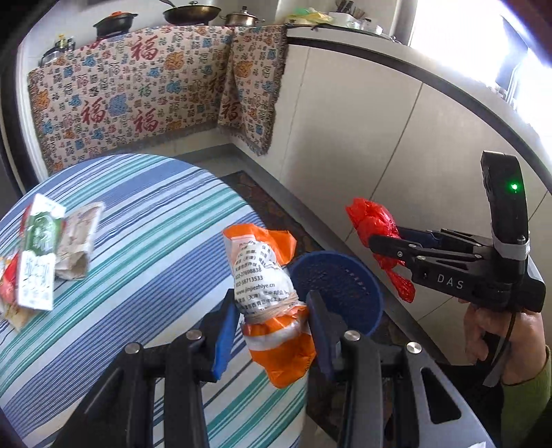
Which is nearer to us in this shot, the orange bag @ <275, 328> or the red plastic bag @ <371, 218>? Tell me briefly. The orange bag sits closer.
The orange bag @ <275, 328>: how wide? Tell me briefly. 1.3 inches, roughly.
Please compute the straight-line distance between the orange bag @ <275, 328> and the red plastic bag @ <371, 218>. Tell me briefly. Just about 4.9 inches.
